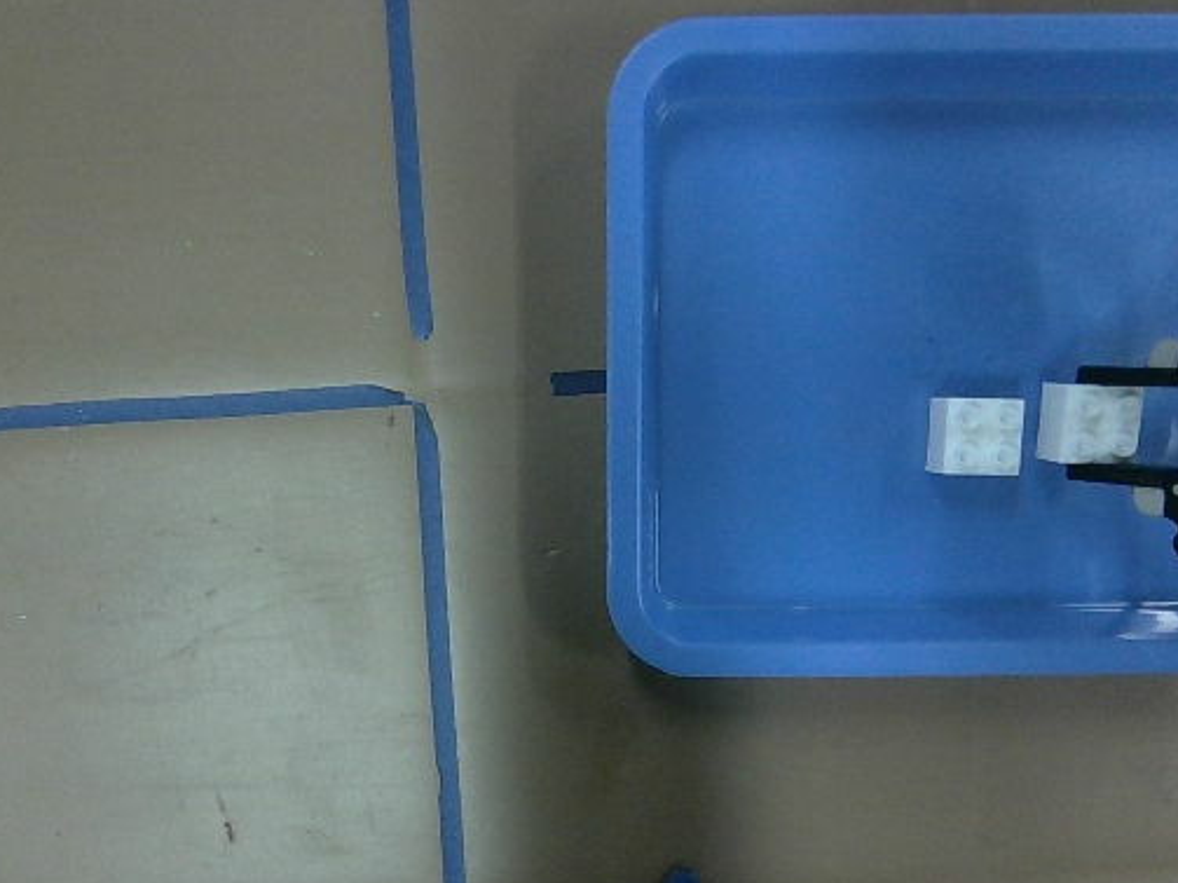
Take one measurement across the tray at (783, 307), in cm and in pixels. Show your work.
Physical span ~ 26.3 cm
Edges: (915, 17), (915, 675)
Span in pixels = 675 - 17 = 658 px
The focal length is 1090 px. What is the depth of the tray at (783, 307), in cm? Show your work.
Distance from the camera = focal length * physical span / span in pixels = 1090 * 26.3 / 658 = 43.6 cm
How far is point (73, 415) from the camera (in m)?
0.48
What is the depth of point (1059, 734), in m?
0.49
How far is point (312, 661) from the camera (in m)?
0.49
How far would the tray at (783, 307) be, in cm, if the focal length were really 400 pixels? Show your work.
Distance from the camera = focal length * physical span / span in pixels = 400 * 26.3 / 658 = 16.0 cm
